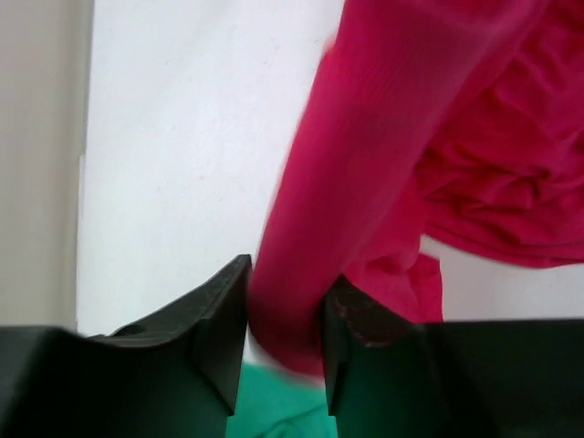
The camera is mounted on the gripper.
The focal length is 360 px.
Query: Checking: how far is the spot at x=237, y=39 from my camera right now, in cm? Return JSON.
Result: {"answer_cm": 39.8}
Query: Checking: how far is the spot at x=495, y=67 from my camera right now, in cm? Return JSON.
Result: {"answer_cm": 24.9}
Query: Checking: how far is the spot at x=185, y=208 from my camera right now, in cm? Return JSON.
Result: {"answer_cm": 41.9}
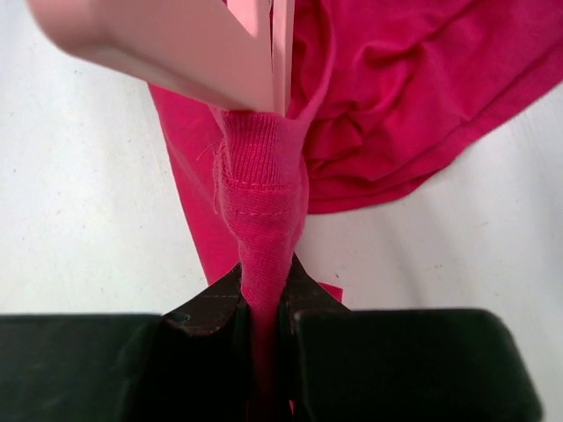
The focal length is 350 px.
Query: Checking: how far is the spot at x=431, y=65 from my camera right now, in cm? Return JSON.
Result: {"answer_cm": 22.1}
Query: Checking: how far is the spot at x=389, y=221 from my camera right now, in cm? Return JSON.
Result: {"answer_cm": 25.0}
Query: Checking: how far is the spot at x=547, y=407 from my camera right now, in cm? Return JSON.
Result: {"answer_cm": 22.7}
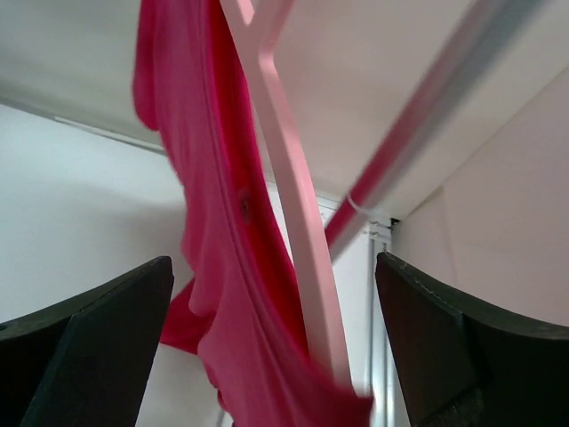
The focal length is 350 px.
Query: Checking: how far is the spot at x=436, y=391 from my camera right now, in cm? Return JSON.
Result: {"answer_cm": 9.0}
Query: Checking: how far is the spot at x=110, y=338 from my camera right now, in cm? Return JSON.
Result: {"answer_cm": 9.7}
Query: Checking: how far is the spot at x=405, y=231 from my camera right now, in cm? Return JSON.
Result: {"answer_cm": 79.4}
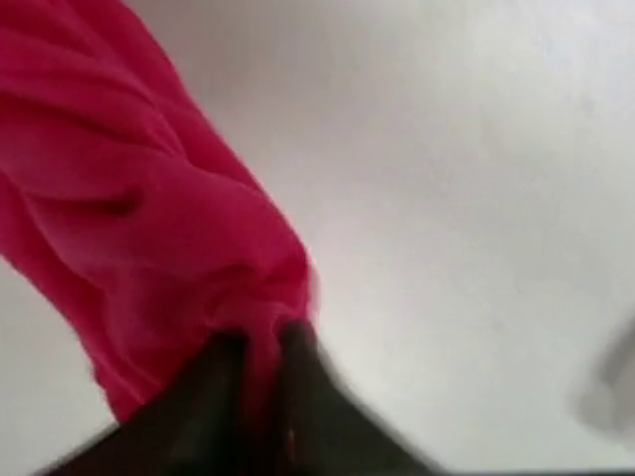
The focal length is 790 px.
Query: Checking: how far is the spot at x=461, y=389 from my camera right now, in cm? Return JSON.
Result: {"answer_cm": 27.0}
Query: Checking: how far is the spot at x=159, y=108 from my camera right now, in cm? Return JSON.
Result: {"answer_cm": 16.7}
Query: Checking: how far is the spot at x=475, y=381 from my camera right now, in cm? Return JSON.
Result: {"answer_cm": 27.0}
